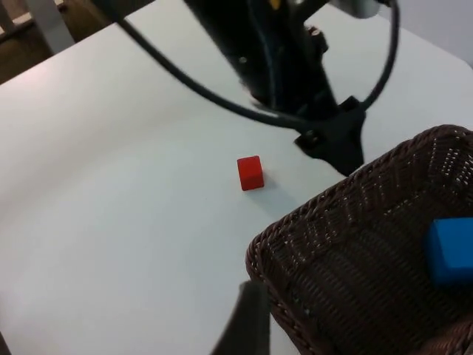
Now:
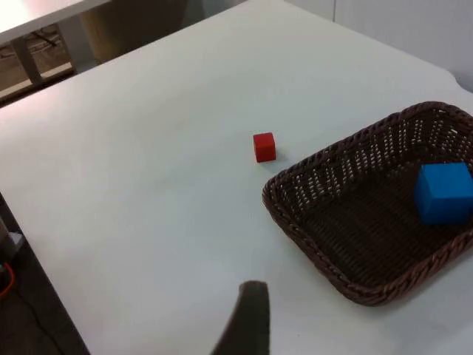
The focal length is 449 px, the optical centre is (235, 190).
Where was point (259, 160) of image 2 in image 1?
[244, 189]
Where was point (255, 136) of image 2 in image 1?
[239, 161]
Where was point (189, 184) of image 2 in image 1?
[164, 221]
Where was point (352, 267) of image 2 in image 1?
[351, 342]
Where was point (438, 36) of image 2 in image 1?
[456, 22]
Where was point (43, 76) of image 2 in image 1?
[15, 22]
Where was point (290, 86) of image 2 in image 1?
hidden
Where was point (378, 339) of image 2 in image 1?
out of view
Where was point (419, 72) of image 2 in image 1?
[431, 64]
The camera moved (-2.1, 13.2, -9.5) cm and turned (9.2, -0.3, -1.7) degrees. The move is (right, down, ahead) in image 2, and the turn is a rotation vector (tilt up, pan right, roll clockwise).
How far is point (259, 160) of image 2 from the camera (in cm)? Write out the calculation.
In image 1: (244, 189)
Lens distortion: small
Without the rotation = (244, 189) rotated by (-9.2, 0.3, 1.7) degrees = (245, 262)
Parallax in y = 262 - 160 = 102 px
Pixels from centre = 262 - 190 = 72 px
Depth = (focal length * move down - pixels from centre * move ahead) / parallax = (449 * 13.2 - 72 * (-9.5)) / 102 = (5926.8 - (-684)) / 102 = 6610.8 / 102 = 64.8 cm
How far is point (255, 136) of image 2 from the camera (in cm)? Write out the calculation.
In image 1: (239, 161)
Lens distortion: small
Without the rotation = (239, 161) rotated by (-9.2, 0.3, 1.7) degrees = (241, 233)
Parallax in y = 233 - 136 = 97 px
Pixels from centre = 233 - 190 = 43 px
Depth = (focal length * move down - pixels from centre * move ahead) / parallax = (449 * 13.2 - 43 * (-9.5)) / 97 = (5926.8 - (-408.5)) / 97 = 6335.3 / 97 = 65.3 cm
